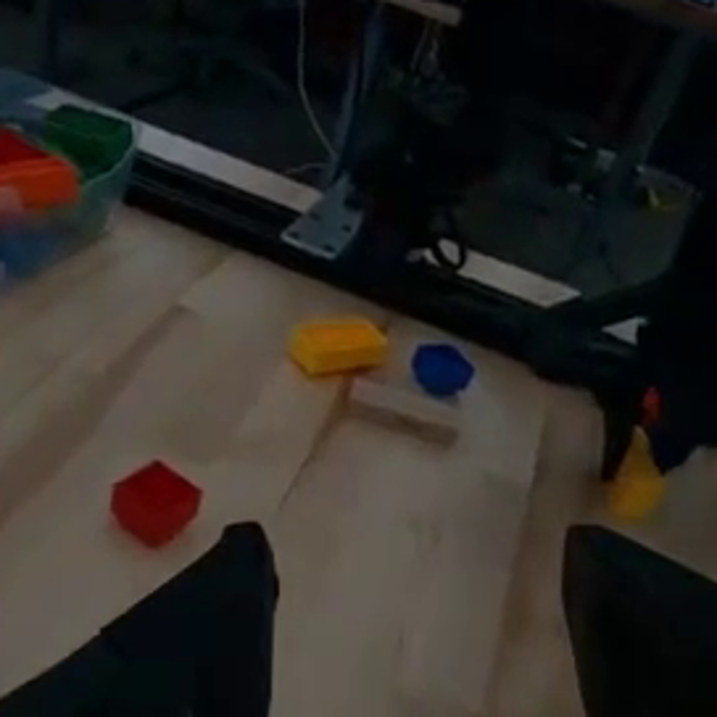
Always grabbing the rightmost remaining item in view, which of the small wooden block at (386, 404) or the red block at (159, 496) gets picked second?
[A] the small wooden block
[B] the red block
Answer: B
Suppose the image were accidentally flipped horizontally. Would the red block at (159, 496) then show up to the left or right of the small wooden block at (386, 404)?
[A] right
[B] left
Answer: A
